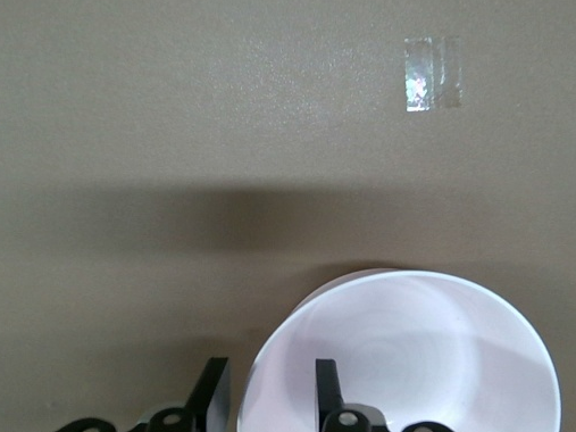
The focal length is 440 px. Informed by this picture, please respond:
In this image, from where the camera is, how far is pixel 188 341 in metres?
0.20

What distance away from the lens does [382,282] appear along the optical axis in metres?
0.19

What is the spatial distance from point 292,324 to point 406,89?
4.43 inches

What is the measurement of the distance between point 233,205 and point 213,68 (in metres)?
0.06

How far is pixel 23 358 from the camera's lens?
0.652ft

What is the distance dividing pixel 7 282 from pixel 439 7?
0.22m

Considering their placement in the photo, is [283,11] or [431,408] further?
[431,408]

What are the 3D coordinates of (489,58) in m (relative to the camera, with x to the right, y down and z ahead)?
(0.085, -0.067, 0.184)

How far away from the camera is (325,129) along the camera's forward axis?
0.614ft

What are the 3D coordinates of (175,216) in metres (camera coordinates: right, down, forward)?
(-0.048, 0.000, 0.191)

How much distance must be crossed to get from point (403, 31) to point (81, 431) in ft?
0.59

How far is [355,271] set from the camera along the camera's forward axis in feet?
0.64

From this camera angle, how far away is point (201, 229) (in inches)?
7.57

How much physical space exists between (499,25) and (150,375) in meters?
0.22

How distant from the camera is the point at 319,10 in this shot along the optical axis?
181 millimetres

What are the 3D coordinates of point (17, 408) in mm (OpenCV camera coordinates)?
(-123, 88, 202)

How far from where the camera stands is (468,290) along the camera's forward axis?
0.17m

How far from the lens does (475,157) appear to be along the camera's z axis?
189 millimetres

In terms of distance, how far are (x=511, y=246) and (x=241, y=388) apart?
139 mm
